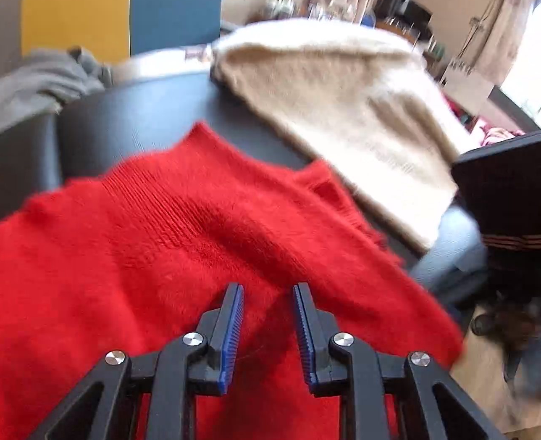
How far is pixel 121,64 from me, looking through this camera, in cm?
~57.5 cm
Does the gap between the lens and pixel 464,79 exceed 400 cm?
no
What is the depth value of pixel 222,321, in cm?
~8.9 cm
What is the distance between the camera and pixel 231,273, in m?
~0.136 m
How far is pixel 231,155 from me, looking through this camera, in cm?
~18.7 cm
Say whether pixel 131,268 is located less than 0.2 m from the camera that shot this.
yes
